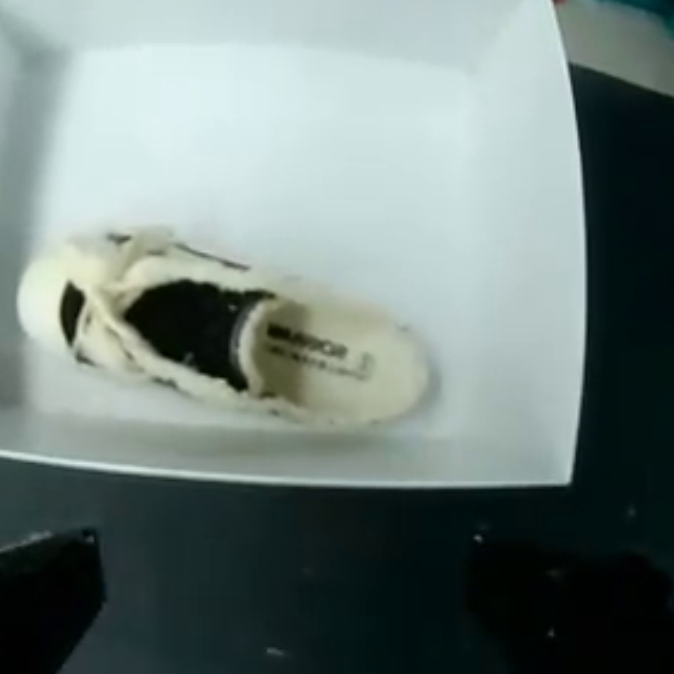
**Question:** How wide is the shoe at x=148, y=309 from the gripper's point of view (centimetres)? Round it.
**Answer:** Somewhere near 8 centimetres.

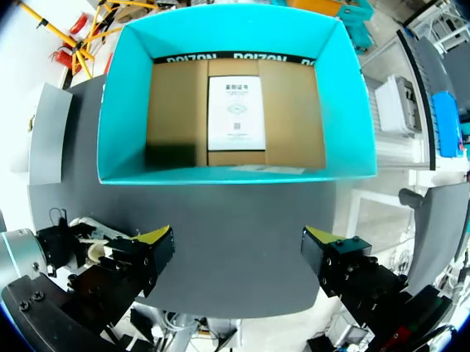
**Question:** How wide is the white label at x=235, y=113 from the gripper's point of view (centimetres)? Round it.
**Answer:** Somewhere near 11 centimetres.

